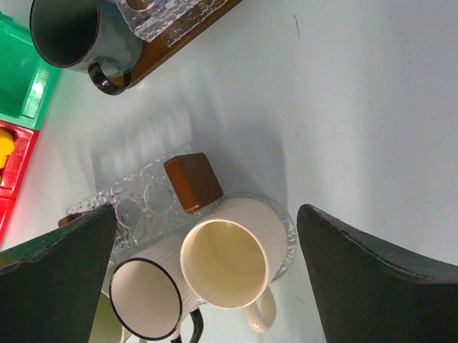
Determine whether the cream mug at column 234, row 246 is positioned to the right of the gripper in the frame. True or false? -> True.
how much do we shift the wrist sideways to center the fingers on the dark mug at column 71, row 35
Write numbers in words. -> Sixteen centimetres left.
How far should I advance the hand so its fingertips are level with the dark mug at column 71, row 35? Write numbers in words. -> Twenty-seven centimetres.
